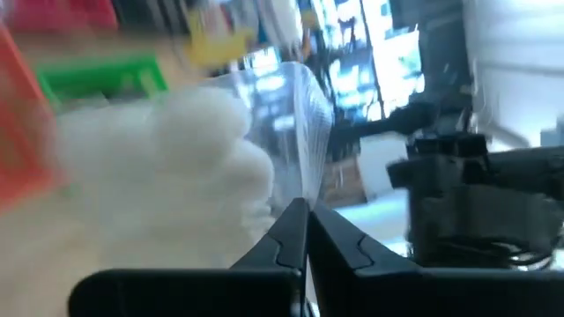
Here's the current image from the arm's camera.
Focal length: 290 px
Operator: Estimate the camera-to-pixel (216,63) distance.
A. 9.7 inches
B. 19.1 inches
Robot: B. 19.1 inches
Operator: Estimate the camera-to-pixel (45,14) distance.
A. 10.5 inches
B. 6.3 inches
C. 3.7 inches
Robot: A. 10.5 inches
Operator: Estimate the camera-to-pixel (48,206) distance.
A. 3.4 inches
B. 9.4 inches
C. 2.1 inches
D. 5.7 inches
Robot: B. 9.4 inches
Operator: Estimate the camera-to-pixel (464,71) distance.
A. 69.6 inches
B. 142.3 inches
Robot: B. 142.3 inches
